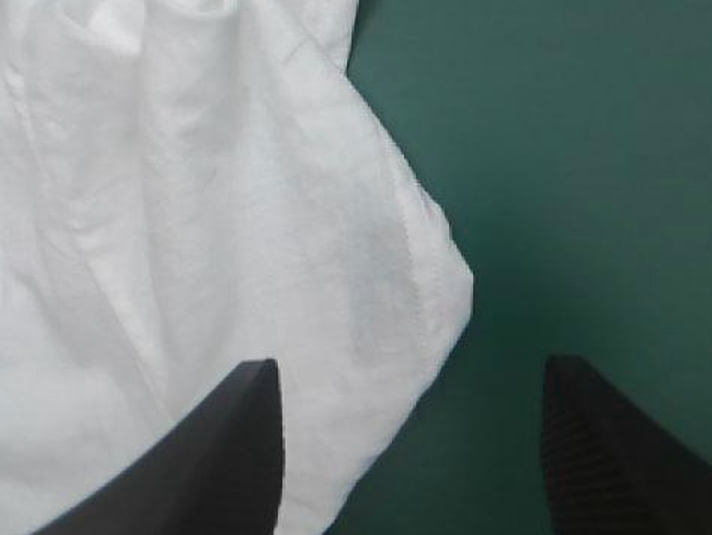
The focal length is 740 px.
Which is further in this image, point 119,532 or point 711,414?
point 711,414

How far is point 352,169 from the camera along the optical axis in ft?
0.73

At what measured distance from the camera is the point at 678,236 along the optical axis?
0.22m

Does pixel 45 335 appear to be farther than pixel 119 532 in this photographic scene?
Yes

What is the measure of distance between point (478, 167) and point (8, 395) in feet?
0.54

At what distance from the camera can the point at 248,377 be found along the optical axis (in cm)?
11.2

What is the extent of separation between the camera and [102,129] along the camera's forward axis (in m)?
0.24

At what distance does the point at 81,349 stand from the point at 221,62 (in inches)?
4.01

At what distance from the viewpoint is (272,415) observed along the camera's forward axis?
0.12 m

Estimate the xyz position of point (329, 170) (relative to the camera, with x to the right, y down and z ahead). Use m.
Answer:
(-0.008, -0.030, 0.226)

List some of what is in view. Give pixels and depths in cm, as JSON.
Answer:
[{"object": "rumpled sleeve", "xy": [262, 131], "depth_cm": 23.2}]

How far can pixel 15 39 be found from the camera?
0.794ft

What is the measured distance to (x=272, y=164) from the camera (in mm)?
232

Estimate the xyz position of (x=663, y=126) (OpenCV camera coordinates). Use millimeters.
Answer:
(91, -42, 215)

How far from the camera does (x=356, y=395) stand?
0.23 metres

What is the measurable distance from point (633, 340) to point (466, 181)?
0.07 m

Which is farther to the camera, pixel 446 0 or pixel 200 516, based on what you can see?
pixel 446 0

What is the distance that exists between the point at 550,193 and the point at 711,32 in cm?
6.6
